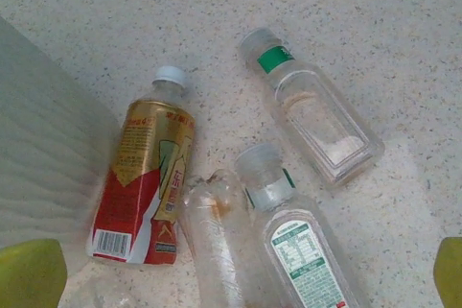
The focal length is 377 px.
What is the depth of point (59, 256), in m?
0.09
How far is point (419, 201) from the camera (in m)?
0.32
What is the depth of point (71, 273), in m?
0.35
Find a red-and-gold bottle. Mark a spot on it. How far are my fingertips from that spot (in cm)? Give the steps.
Where the fingertips would meet: pixel (248, 257), depth ≈ 9.3 cm
Red-and-gold bottle: pixel (147, 176), depth ≈ 30.4 cm
Forward = object depth - fingertip depth = 30.4 - 9.3 = 21.1 cm
Right of the fingertips ≈ -7.9 cm
Down from the fingertips ≈ 1.3 cm
Straight-line distance = √(forward² + right² + down²) = √(21.1² + (-7.9)² + 1.3²) = 22.6 cm
